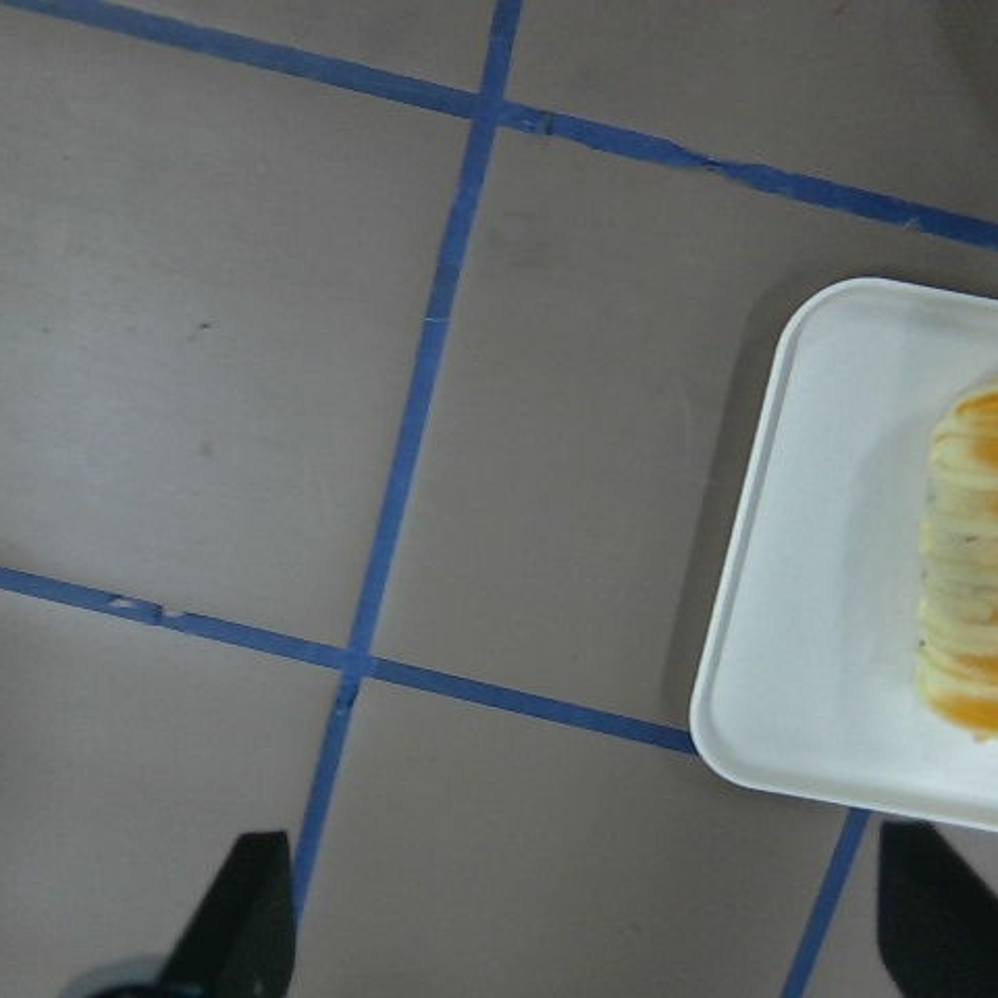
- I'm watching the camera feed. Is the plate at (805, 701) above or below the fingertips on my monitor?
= above
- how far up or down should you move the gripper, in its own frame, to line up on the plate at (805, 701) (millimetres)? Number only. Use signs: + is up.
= -60
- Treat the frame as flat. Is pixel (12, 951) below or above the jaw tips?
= below
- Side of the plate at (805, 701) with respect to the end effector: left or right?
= right
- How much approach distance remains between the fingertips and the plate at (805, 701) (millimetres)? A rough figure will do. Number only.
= 259
